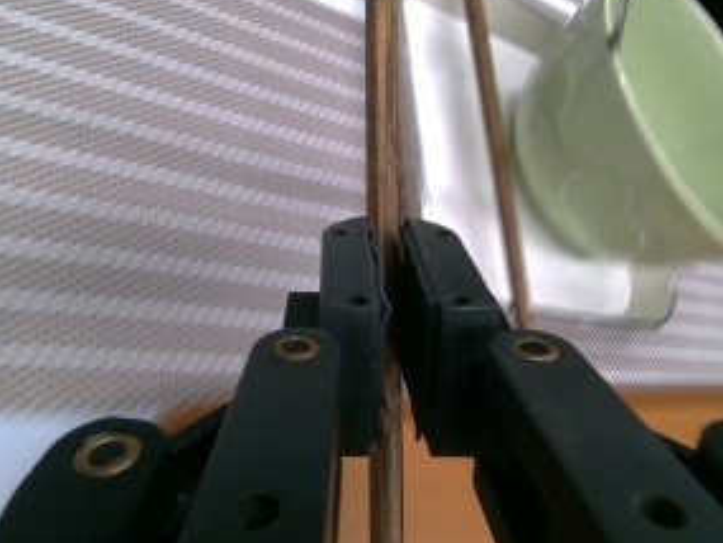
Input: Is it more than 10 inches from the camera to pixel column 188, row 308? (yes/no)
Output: no
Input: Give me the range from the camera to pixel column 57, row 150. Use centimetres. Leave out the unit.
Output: 13.5
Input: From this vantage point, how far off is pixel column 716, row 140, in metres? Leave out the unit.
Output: 0.251
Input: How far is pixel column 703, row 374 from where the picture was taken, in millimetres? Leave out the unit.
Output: 281
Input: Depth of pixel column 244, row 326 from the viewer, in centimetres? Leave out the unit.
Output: 15.0
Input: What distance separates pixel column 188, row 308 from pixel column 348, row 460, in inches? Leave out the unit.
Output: 2.4
